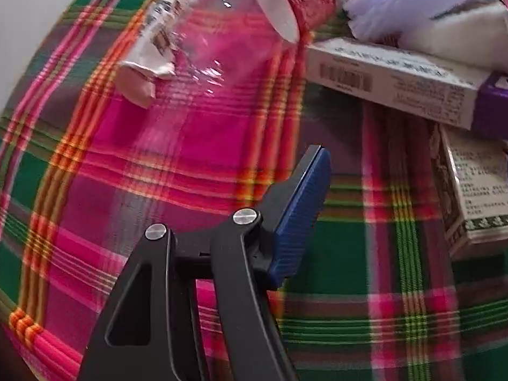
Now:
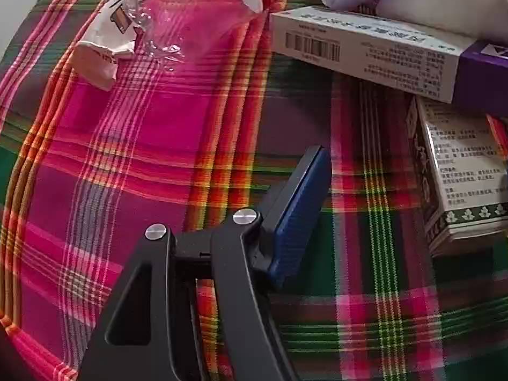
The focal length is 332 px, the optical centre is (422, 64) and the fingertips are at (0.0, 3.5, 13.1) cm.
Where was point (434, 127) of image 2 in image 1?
[455, 149]
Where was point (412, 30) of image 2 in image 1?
[433, 64]
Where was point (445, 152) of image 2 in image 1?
[464, 170]
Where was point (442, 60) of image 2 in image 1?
[462, 93]
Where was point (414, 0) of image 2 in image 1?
[433, 35]
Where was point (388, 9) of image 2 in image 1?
[409, 42]
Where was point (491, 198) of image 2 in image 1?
[503, 209]
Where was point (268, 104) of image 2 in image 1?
[303, 126]
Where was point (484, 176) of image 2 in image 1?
[498, 191]
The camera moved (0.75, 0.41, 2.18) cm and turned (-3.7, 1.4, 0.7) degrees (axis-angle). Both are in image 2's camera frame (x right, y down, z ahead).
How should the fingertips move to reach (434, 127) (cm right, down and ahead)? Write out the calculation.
Same point in image 1: (455, 149)
Lens distortion: too large to triangulate
Estimated depth ≈ 13.1 cm
Right of the camera = (x − centre x) × depth / focal length = (434 − 422) × 13.1 / 332 = 0.5 cm
Down from the camera = (y − centre y) × depth / focal length = (127 − 64) × 13.1 / 332 = 2.5 cm
From the fingertips = (right, down, depth) − fingertips = (0.5, 2.5, 13.1) − (0.0, 3.5, 13.1) = (0.5, -1.0, 0.0) cm
Would the fingertips close on that exact spot? yes
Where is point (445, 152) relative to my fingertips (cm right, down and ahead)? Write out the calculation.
Same point in image 1: (464, 170)
Lens distortion: too large to triangulate
Estimated depth ≈ 12.4 cm
Right of the camera = (x − centre x) × depth / focal length = (445 − 422) × 12.4 / 332 = 0.9 cm
Down from the camera = (y − centre y) × depth / focal length = (152 − 64) × 12.4 / 332 = 3.3 cm
From the fingertips = (right, down, depth) − fingertips = (0.9, 3.3, 12.4) − (0.0, 3.5, 13.1) = (0.9, -0.2, -0.7) cm
Would the fingertips close on that exact spot? yes
